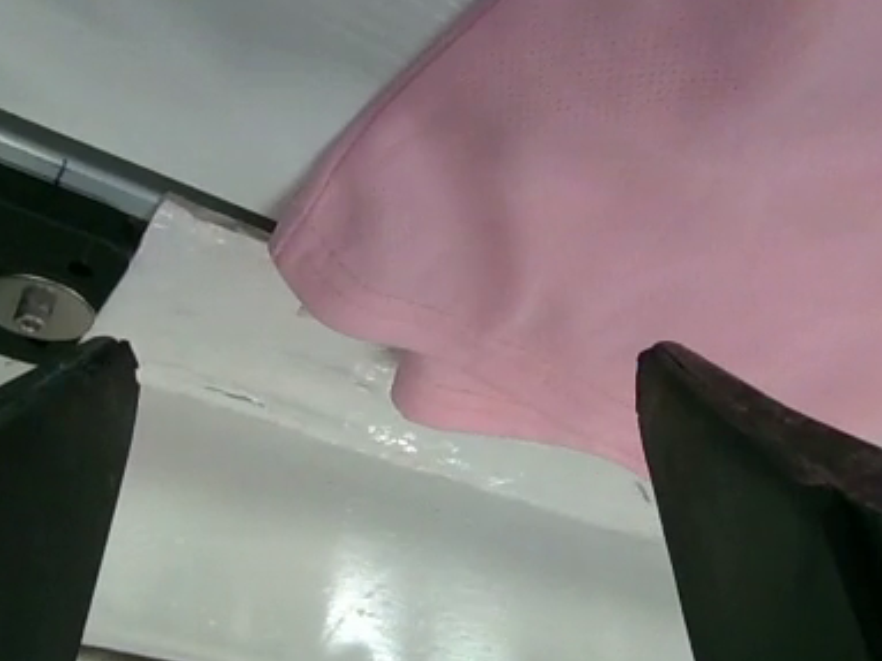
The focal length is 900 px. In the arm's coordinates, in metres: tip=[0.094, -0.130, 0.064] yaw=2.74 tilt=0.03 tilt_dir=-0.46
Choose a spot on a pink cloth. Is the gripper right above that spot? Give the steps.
Pink cloth: at (800, 118)
Spot straight below the gripper: (399, 119)
Error right in the picture ≈ 0.081 m
Error up in the picture ≈ 0.003 m
Picture right, in the arm's axes = (cos(yaw), sin(yaw)) = (cos(2.74), sin(2.74)) = (-0.920, 0.391)
Picture up, in the arm's axes = (-sin(yaw), cos(yaw)) = (-0.391, -0.920)
Move = error right × picture right + error up × picture up = 0.081 × (-0.920, 0.391) + 0.003 × (-0.391, -0.920) = (-0.076, 0.029) m
Target = tip + move = (0.094, -0.130) + (-0.076, 0.029) = (0.018, -0.101) m
Distance to move = √((-0.076)² + 0.029²) = 0.081 m
Lined up (within 0.02 m)? 0.081 ≥ 0.02, so no
